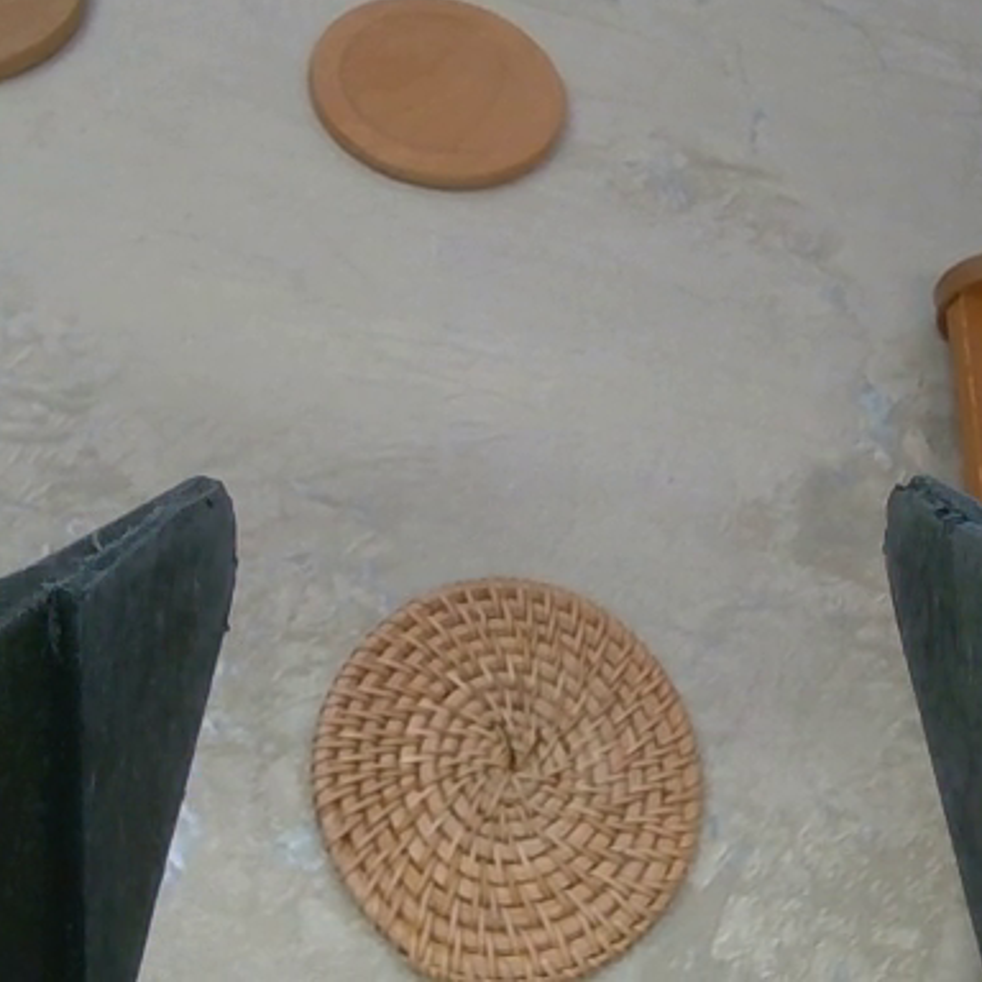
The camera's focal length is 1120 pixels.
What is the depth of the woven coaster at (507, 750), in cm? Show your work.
Actual size ≈ 9.7 cm
Edges: (313, 781), (699, 781)
Apparent size = 699 − 313 = 386 px
Distance = focal length × actual size / apparent size = 1120 × 9.7 / 386 = 28.1 cm
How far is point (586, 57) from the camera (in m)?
0.427
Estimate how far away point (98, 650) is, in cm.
10.5
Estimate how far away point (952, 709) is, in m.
0.125
